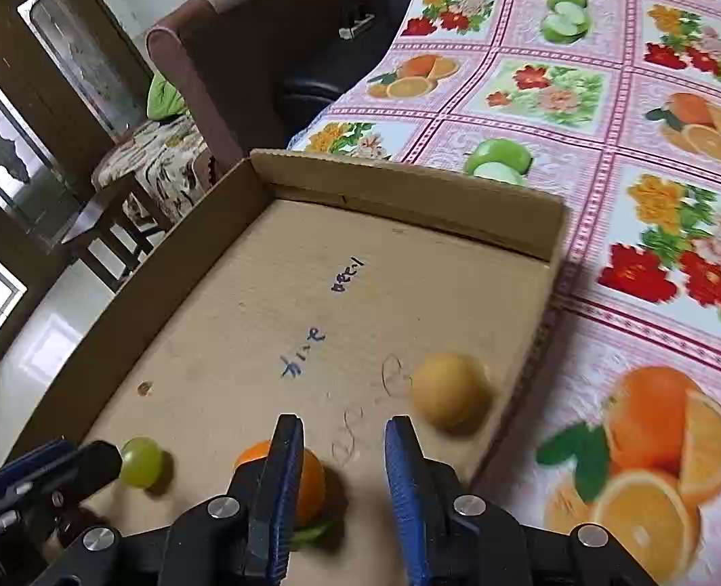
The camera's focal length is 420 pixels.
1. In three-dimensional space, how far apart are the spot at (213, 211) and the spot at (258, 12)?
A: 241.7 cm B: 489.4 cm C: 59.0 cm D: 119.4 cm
D
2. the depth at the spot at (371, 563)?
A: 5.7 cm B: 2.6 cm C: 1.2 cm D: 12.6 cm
D
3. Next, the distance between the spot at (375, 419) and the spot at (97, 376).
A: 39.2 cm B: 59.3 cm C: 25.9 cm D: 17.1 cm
D
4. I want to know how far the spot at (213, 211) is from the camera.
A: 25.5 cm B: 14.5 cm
A
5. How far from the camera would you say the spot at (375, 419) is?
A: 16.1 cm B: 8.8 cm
A
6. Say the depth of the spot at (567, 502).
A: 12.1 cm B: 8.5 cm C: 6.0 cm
A
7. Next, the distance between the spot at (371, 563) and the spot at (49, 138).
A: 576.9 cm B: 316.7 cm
B
